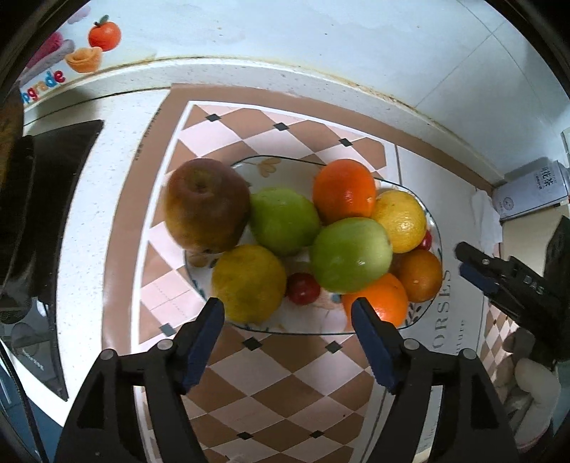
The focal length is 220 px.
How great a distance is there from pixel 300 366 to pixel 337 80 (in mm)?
332

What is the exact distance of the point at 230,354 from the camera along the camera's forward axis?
0.599ft

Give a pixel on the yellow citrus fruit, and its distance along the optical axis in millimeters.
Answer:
(249, 282), 137 millimeters

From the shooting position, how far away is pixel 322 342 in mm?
201

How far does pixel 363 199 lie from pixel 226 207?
0.347ft

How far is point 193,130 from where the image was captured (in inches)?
8.37

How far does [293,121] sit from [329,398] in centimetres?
32.3

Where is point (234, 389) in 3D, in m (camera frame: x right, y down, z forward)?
(-0.051, 0.145, 0.176)

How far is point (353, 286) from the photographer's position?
0.465 ft

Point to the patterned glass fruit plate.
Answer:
(432,228)

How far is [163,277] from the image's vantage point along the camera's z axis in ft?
0.599

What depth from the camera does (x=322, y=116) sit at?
24.8cm

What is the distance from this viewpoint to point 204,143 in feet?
0.696

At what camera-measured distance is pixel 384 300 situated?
6.05 inches

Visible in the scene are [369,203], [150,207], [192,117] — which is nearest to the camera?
[369,203]

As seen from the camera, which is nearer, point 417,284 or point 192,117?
point 417,284

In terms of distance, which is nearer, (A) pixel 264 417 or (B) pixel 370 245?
(B) pixel 370 245

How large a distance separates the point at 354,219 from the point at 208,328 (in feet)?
0.368

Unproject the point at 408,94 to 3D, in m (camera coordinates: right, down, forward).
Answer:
(0.167, -0.201, 0.213)

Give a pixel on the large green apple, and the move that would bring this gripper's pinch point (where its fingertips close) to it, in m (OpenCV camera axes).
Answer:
[351,255], offset (0.041, -0.027, 0.002)
